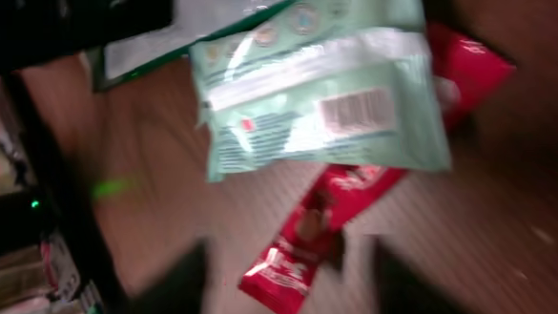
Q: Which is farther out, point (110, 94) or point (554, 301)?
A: point (110, 94)
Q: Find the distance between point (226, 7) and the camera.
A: 16.0 centimetres
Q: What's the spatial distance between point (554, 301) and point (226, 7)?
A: 19.1 centimetres
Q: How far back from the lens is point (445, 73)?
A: 11.8 centimetres
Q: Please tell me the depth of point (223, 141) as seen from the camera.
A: 16.9 centimetres
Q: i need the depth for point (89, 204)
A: 34.5 centimetres
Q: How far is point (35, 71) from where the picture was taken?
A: 38.1 centimetres
